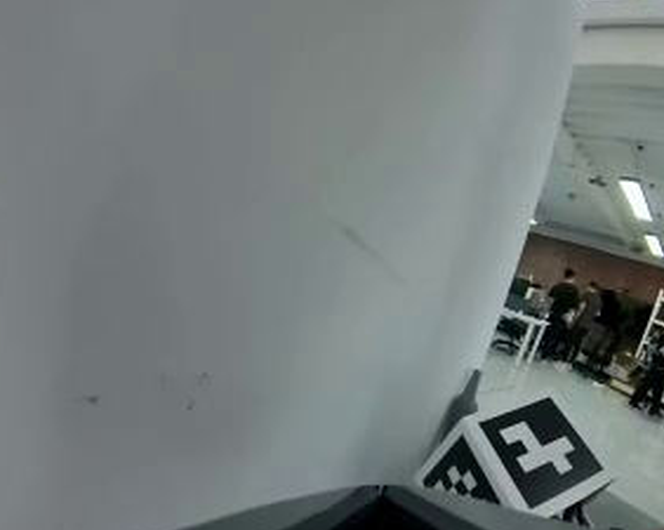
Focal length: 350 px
How far is the spot at pixel (641, 95) from where the picture was taken? Approximately 2.09 metres.
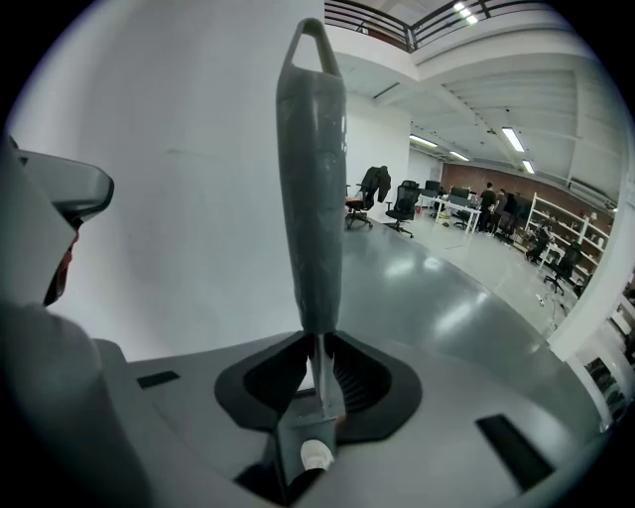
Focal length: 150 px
How far is the spot at pixel (349, 140) from where the picture was taken? Approximately 2.55 metres.
